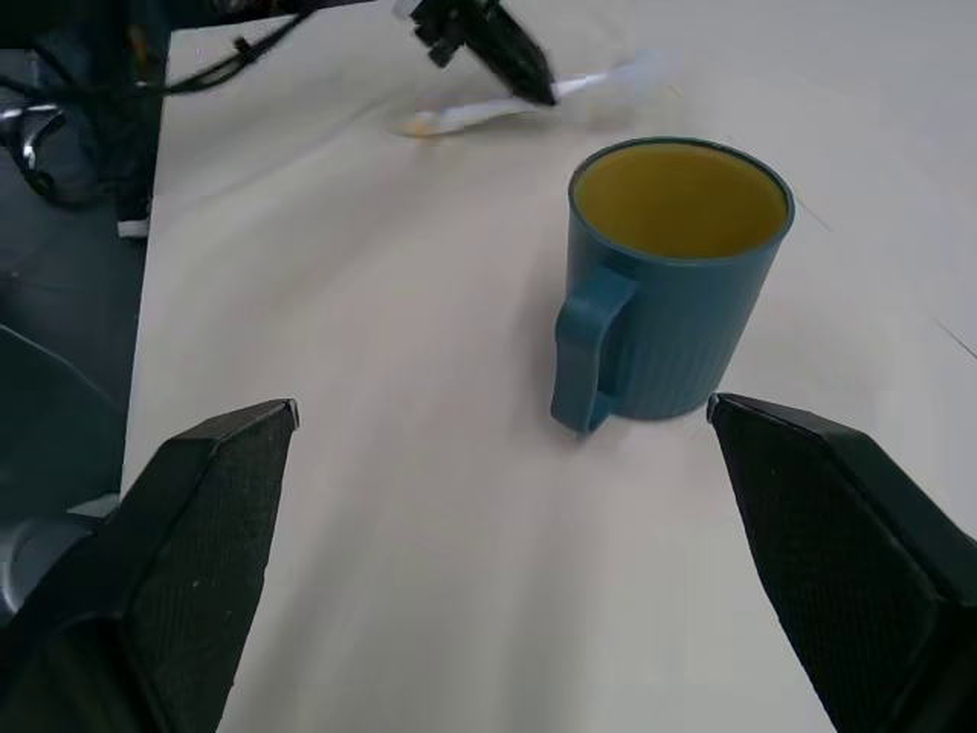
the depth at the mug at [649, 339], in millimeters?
The depth is 217mm.
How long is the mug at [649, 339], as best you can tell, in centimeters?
It's 11.2cm long.
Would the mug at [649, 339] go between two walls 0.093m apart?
Yes
